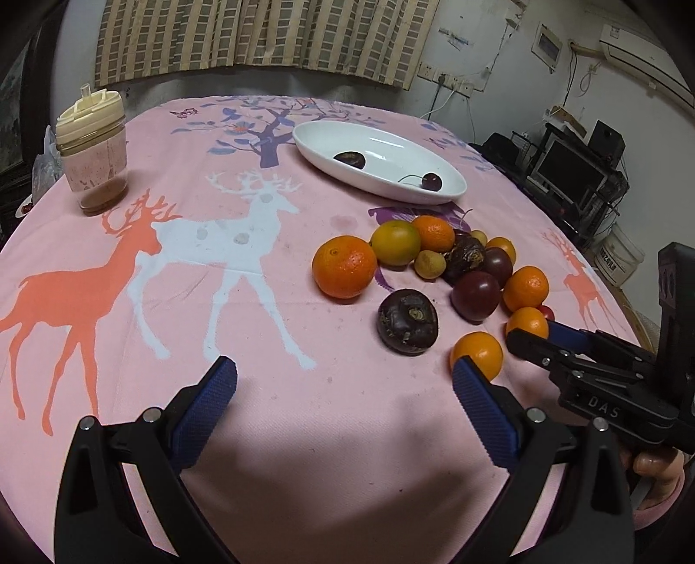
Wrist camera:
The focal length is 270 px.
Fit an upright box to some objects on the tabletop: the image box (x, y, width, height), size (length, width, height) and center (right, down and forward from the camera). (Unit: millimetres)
- orange fruit: [312, 235, 65, 64]; [36, 34, 31]; [-3, -6, 176] mm

